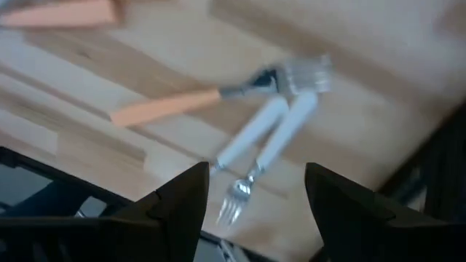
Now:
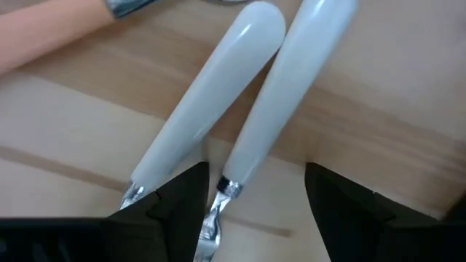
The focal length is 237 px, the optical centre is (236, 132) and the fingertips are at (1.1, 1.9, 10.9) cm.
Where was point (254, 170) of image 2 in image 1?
[270, 162]
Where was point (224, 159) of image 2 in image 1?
[256, 155]
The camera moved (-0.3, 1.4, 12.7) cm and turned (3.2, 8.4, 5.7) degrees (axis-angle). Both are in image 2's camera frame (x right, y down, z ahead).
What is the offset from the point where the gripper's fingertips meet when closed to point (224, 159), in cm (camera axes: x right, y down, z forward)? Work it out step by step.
Match in image 1: (256, 155)
Lens distortion: small
With the camera's turn undone = (256, 155) rotated by (-3.2, -8.4, -5.7) degrees = (224, 168)
Parallax in y = 168 - 159 = 9 px, too small to triangulate
Estimated depth ~ 11.0 cm
Right of the camera = (x - centre x) * depth / focal length = (224 - 236) * 11.0 / 237 = -0.6 cm
Down from the camera = (y - centre y) * depth / focal length = (159 - 132) * 11.0 / 237 = 1.3 cm
From the fingertips = (right, down, depth) - fingertips = (-0.6, 1.3, 11.0) - (1.1, 1.9, 10.9) = (-1.7, -0.6, 0.1) cm
Between the fingers? yes
